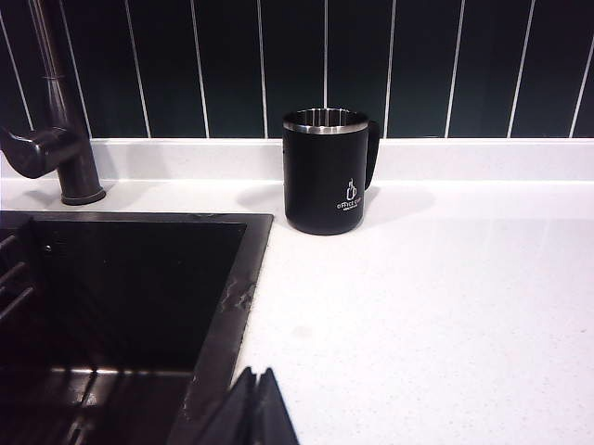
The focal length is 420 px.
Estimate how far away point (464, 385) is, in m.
0.250
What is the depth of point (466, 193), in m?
0.516
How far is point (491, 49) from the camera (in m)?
0.495
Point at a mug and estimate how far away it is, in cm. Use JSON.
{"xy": [330, 144], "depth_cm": 37.5}
